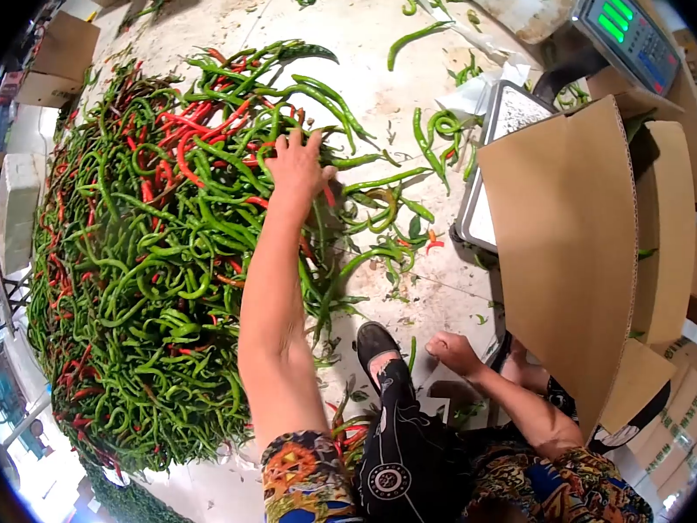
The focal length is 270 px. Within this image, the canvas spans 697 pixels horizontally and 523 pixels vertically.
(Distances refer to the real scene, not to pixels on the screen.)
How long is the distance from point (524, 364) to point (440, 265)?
12.12 inches

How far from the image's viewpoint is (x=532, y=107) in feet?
1.167

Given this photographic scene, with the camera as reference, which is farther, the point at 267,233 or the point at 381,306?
the point at 381,306

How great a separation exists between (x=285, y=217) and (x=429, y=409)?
608 mm

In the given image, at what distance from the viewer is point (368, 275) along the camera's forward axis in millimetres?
540

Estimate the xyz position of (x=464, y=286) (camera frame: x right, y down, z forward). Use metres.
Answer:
(0.248, 0.053, 0.536)

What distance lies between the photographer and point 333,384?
23.89 inches

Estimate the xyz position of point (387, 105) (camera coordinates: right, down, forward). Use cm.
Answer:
(7.6, -31.1, 46.3)

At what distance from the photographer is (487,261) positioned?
51.8 cm

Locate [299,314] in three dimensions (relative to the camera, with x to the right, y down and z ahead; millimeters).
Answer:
(-57, 61, 304)

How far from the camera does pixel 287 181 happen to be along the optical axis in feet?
1.153

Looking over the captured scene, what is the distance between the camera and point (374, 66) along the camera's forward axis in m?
0.440

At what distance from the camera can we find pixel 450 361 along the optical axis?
0.421 metres

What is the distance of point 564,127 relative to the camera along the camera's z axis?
17.2 cm

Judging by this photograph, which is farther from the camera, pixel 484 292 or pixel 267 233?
pixel 484 292

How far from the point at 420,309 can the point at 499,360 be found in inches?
9.15

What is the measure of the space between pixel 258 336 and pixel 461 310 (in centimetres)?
44.8

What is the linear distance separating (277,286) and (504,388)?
383 millimetres

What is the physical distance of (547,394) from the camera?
350 mm

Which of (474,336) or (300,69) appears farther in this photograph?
(474,336)

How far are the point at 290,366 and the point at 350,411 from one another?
0.463 metres
